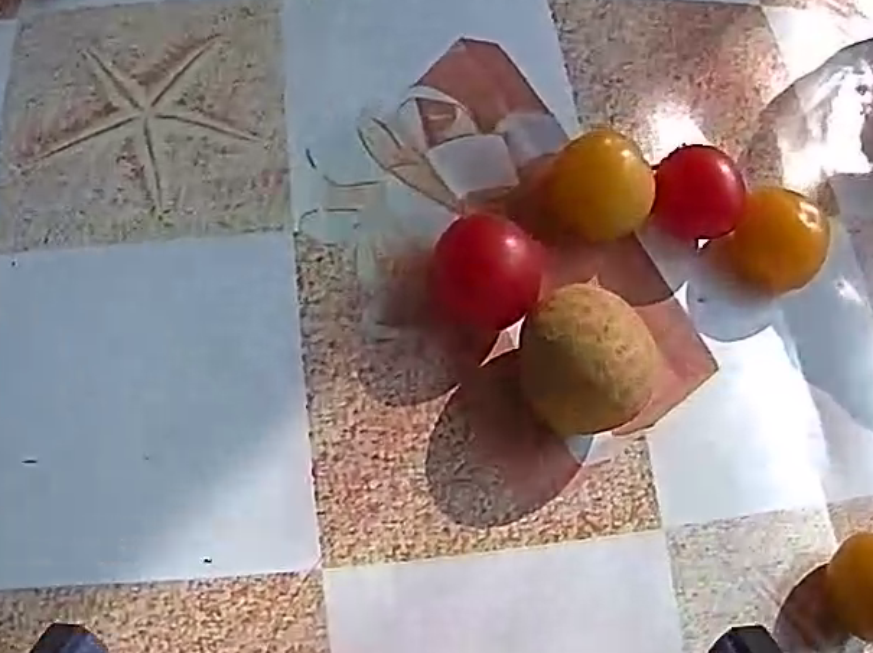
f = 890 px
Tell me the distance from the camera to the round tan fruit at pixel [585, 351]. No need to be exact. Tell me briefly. Roughly 148 mm from the viewpoint.
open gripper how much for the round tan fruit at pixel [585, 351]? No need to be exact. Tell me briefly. roughly 25 mm
